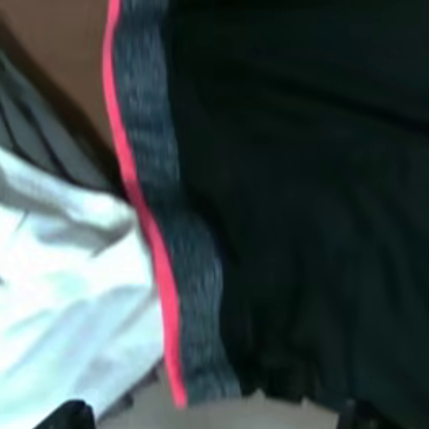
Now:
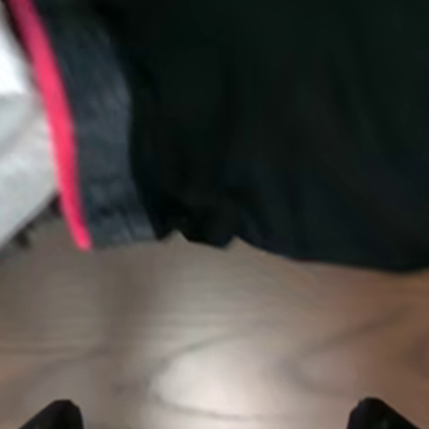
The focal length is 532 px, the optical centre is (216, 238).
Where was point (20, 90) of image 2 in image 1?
[145, 280]
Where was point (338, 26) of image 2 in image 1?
[396, 229]
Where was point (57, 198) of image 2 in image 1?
[162, 360]
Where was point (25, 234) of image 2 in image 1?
[131, 395]
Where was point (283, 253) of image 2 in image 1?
hidden
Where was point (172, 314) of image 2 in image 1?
out of view
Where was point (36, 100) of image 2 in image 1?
[155, 287]
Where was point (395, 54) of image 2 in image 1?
out of view
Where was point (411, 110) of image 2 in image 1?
out of view
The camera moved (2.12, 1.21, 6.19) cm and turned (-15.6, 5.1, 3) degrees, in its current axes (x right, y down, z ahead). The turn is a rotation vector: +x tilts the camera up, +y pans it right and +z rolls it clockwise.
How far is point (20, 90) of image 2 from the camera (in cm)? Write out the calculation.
In image 1: (145, 280)
Lens distortion: small
Corrected for the turn = (145, 280) rotated by (15.6, -5.1, -3) degrees = (93, 138)
Parallax in x = 93 - 20 = 73 px
Pixels from centre = 93 - 216 = -123 px
Depth = (focal length * move right - pixels from centre * move ahead) / parallax = (532 * 2.12 - (-123) * 6.19) / 73 = (1127.84 - (-761.37)) / 73 = 1889.21 / 73 = 25.9 cm
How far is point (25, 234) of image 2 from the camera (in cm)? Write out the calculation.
In image 1: (131, 395)
Lens distortion: small
Corrected for the turn = (131, 395) rotated by (15.6, -5.1, -3) degrees = (91, 252)
Parallax in x = 91 - 25 = 66 px
Pixels from centre = 91 - 216 = -125 px
Depth = (focal length * move right - pixels from centre * move ahead) / parallax = (532 * 2.12 - (-125) * 6.19) / 66 = (1127.84 - (-773.75)) / 66 = 1901.59 / 66 = 28.8 cm
